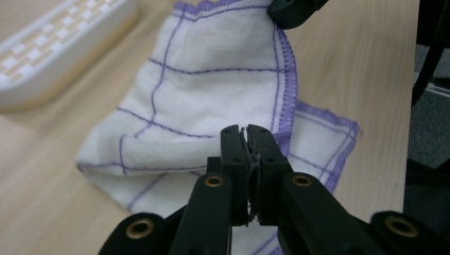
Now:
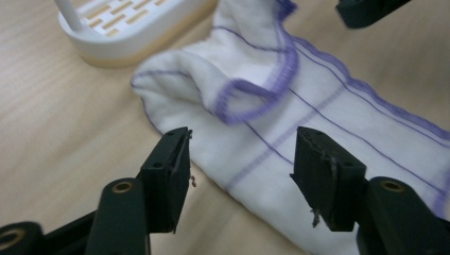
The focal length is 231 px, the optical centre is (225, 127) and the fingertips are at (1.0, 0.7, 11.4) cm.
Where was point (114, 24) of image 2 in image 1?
[17, 69]
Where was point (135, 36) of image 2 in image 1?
[38, 77]
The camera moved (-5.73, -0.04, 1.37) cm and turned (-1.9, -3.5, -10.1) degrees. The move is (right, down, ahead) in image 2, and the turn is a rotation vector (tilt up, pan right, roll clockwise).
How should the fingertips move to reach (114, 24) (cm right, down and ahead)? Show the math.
Same point in image 1: (17, 69)
Lens distortion: small
Corrected for the turn = (17, 69) rotated by (1.9, 3.5, 10.1) degrees = (52, 31)
Shift in x = 52 - 114 = -62 px
Pixels from centre = 52 - 225 = -173 px
Depth = (focal length * move right - pixels from centre * move ahead) / shift = (231 * (-5.73) - (-173) * 1.37) / (-62) = (-1323.63 - (-237.01)) / (-62) = -1086.62 / (-62) = 17.5 cm
Right of the camera = (x - centre x) * depth / focal length = (114 - 225) * 17.5 / 231 = -8.4 cm
Down from the camera = (y - centre y) * depth / focal length = (24 - 127) * 17.5 / 231 = -7.8 cm
Offset = (right, down, depth) - fingertips = (-8.4, -7.8, 17.5) - (1.0, 0.7, 11.4) = (-9.4, -8.5, 6.1) cm
Is that point where the fingertips would close? no
